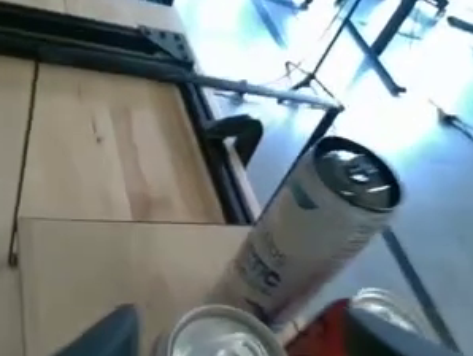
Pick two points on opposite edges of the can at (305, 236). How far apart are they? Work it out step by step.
Physical span ≈ 5.3 cm
Opposite edges: (266, 210), (345, 263)
Apparent span = √((345 − 266)² + (263 − 210)²) = 95 px
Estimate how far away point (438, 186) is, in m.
2.506
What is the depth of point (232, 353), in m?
0.213
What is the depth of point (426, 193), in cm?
241.8
